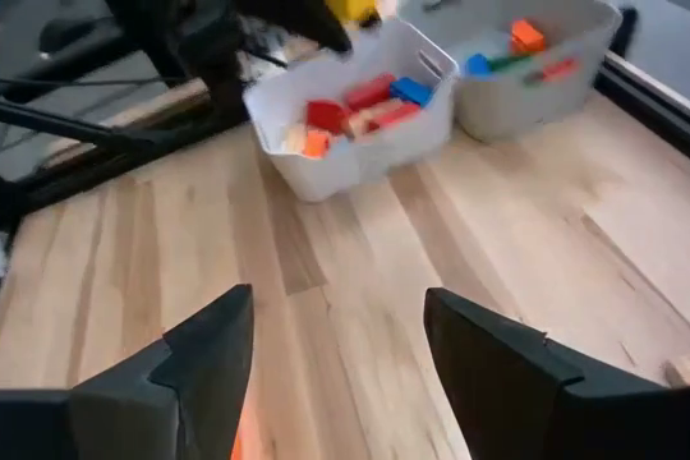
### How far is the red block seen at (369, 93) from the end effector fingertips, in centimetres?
roughly 41.8 centimetres

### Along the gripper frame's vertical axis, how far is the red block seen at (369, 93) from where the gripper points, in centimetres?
up: 3.8 centimetres

